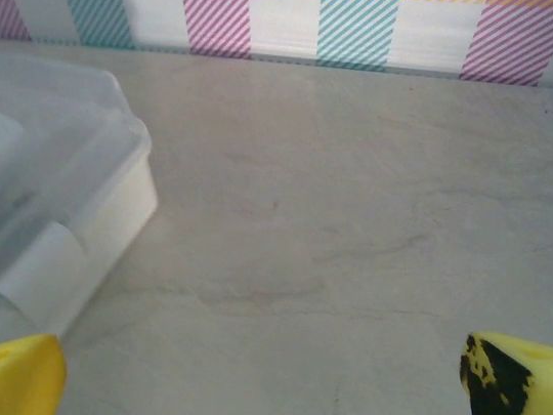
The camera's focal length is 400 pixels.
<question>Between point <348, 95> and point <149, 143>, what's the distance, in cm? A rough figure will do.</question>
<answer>About 25 cm.</answer>
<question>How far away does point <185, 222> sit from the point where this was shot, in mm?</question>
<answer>About 334 mm.</answer>
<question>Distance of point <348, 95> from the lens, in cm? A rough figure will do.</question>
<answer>About 46 cm.</answer>
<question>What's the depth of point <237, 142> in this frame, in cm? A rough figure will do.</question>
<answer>About 40 cm.</answer>
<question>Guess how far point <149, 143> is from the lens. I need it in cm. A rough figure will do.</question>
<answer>About 29 cm.</answer>
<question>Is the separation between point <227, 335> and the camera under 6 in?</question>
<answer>No.</answer>
